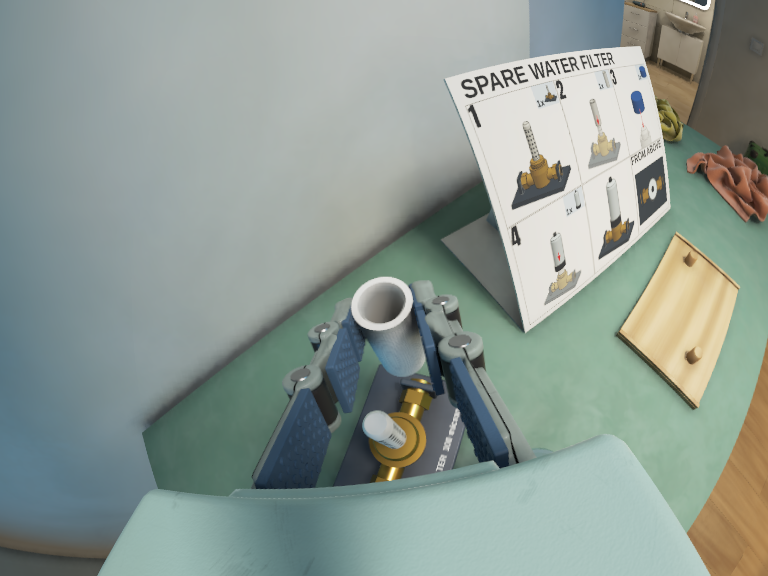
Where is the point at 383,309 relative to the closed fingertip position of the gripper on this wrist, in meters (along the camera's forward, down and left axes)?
(0.021, -0.007, 0.002)

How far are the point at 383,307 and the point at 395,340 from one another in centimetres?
2.8

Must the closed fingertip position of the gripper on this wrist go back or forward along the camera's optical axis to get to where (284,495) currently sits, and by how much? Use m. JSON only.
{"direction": "back", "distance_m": 0.119}

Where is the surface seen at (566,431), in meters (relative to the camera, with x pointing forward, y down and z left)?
(0.298, 0.162, -0.206)

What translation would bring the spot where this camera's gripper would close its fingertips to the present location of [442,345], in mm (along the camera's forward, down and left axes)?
(-59, 1, -19)

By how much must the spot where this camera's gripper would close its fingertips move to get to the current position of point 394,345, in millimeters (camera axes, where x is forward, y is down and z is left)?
(1, 12, -4)

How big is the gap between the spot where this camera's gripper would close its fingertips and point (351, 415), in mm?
238

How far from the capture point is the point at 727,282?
0.315 metres

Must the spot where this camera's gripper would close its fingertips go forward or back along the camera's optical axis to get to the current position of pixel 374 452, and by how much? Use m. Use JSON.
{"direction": "forward", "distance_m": 0.114}

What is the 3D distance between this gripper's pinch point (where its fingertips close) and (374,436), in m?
0.091

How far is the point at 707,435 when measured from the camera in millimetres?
229

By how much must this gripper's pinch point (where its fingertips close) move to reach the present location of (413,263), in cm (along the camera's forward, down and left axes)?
(30.1, -5.5, -4.2)

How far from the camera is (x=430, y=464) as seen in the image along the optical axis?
1.001 ft

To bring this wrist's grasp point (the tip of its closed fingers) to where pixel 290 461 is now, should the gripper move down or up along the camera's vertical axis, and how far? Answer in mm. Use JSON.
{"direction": "down", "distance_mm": 31}

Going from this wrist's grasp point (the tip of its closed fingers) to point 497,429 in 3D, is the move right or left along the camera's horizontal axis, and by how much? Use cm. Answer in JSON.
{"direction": "right", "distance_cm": 2.5}

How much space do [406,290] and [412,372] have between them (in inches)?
2.83

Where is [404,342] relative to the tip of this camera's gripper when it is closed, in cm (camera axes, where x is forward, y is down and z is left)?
(0.3, 1.0, -0.9)

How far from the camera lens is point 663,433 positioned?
256 millimetres

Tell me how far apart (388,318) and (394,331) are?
0.042m

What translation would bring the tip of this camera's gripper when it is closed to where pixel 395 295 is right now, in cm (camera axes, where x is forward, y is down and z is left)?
(0.7, -1.5, -0.5)
